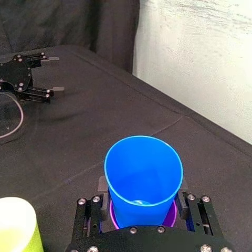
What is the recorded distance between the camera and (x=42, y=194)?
29.5cm

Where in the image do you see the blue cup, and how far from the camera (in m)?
[143,173], 0.194 m

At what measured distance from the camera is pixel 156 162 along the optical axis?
183mm

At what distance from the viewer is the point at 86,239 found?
0.12m

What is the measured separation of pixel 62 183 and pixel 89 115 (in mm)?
177

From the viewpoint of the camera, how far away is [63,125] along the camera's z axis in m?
0.42

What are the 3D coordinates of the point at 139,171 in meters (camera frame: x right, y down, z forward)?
(0.013, 0.042, 0.192)

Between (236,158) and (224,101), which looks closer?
(236,158)

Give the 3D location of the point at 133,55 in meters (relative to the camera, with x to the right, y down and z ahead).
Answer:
(0.040, -0.345, 1.013)

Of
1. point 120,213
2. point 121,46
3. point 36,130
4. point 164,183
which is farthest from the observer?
point 121,46

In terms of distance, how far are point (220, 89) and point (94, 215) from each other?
0.67 meters

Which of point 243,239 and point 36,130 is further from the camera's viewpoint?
point 36,130

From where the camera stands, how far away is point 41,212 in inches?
10.77

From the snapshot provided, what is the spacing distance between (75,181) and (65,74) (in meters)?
0.39

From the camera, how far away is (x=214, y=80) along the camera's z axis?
69.9 cm

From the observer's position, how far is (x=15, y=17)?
0.66 metres

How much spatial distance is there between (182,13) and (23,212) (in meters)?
0.76

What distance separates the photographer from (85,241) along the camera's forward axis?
0.12m
